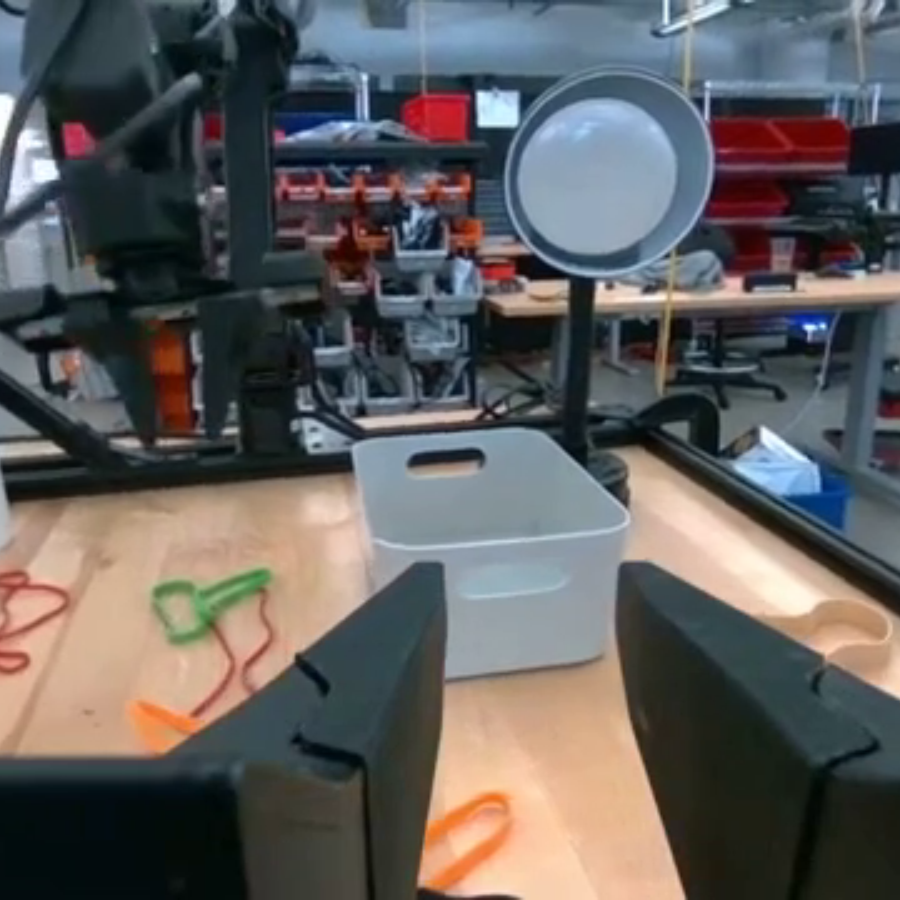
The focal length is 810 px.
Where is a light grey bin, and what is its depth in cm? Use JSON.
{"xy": [453, 503], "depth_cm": 60.1}
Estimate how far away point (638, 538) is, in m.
0.60
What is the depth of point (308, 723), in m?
0.06
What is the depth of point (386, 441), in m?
0.58
